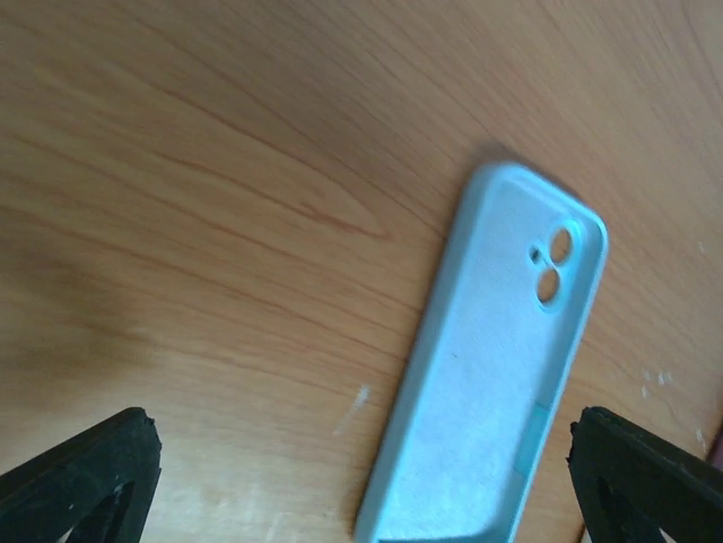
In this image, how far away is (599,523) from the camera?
3.24 inches

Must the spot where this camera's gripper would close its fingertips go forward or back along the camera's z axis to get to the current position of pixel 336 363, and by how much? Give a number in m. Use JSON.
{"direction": "forward", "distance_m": 0.047}

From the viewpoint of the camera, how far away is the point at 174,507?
4.84 inches

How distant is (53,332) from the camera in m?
0.10

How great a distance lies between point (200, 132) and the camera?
0.365 feet

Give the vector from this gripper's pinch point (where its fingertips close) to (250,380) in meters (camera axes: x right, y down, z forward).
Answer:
(-0.033, -0.004, 0.033)

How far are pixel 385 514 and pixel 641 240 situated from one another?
17.9cm

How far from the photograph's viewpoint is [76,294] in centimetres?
10.3

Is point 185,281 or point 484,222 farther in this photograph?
point 484,222

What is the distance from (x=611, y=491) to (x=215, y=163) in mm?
113

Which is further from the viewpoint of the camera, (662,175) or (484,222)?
(662,175)

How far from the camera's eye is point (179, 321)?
0.380 ft

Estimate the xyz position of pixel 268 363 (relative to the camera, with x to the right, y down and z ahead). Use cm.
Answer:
(-2.6, 2.7, 13.0)

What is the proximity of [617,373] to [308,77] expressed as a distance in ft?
0.69

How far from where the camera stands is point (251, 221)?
0.12m

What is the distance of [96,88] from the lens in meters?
0.10

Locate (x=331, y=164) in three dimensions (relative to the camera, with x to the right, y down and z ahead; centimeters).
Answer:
(-0.8, -3.2, 13.0)

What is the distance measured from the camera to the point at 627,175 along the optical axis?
0.671 feet

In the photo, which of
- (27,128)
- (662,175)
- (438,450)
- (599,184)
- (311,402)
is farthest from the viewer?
(662,175)

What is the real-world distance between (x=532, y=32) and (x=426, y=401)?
0.14m

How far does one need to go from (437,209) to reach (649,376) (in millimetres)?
184

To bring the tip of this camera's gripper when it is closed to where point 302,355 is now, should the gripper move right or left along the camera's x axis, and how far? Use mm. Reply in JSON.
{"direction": "left", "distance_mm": 18}

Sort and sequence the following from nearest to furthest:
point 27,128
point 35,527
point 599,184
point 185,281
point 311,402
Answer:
point 35,527 < point 27,128 < point 185,281 < point 311,402 < point 599,184

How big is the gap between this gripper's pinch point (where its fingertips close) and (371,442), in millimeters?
64

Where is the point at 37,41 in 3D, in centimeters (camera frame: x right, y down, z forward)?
(-6.8, -4.9, 9.2)

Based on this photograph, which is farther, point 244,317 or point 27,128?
point 244,317

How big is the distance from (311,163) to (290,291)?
3.7 cm
